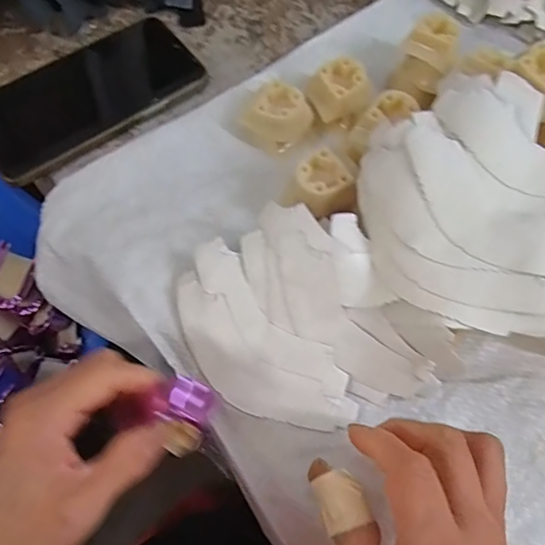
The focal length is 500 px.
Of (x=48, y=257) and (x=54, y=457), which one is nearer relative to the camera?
(x=54, y=457)

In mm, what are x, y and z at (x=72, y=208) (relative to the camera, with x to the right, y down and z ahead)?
(-132, -42, 331)

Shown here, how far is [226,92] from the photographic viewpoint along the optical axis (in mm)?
376

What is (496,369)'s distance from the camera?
1.005 ft

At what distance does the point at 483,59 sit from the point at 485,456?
252 millimetres

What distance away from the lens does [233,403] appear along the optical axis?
29.0 centimetres

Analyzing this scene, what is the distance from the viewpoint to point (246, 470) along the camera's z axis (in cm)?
28.5

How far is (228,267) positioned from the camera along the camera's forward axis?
29.3cm

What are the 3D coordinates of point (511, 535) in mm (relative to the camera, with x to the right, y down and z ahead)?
(131, 145, 274)

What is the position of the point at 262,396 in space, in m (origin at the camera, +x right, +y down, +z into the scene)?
(-0.006, 0.072, 0.290)

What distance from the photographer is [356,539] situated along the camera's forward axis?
20.5cm

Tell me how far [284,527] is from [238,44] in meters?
0.350

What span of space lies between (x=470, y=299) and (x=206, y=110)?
233 mm

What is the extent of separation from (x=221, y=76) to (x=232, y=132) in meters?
0.056

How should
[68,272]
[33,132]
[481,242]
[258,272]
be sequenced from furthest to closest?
[33,132]
[68,272]
[258,272]
[481,242]

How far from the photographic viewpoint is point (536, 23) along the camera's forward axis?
15.82 inches

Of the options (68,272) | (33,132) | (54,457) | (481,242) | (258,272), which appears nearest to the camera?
(54,457)

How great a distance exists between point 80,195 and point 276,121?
0.462 ft

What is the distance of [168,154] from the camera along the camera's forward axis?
35.6 centimetres

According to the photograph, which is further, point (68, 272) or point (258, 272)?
point (68, 272)

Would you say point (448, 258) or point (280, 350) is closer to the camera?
point (448, 258)

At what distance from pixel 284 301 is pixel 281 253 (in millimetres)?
28

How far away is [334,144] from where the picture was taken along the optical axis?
1.176ft
